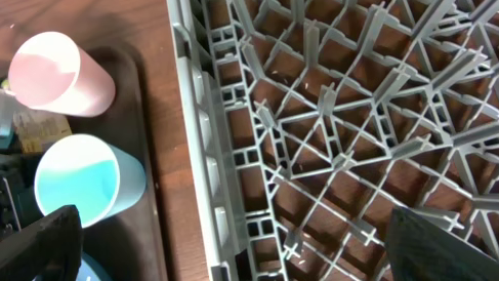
how far left-right is the grey rack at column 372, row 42 relative to the hand
Answer in m. Round it. Use signs: + is right. -> 0.12
From the wrist camera view, how far is the light-blue cup at column 90, row 176 from the fingertips (m)? Round it. -> 0.28
Estimate how much forward motion is left before the fingertips draw even with the grey rack. Answer in m. Round it. -> 0.23
